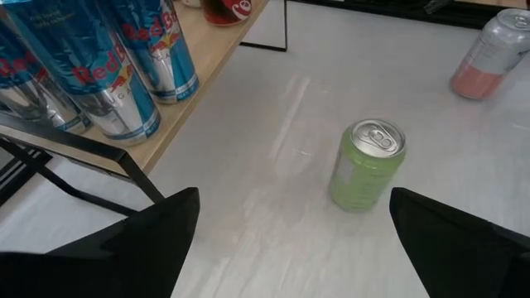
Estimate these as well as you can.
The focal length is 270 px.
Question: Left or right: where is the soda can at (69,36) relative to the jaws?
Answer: left

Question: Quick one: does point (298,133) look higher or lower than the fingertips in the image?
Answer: higher

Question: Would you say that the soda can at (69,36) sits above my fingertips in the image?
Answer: yes

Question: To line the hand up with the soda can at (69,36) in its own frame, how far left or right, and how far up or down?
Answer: left by 12.8 centimetres, up by 6.6 centimetres

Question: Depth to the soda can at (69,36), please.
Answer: 15.7 centimetres

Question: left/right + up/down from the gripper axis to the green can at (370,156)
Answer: right by 8.9 centimetres, down by 3.8 centimetres

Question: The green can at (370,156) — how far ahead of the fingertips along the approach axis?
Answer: 14.5 centimetres

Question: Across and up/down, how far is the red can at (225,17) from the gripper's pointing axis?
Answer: left by 6.0 centimetres, up by 9.6 centimetres

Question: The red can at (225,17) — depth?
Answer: 31.4 centimetres

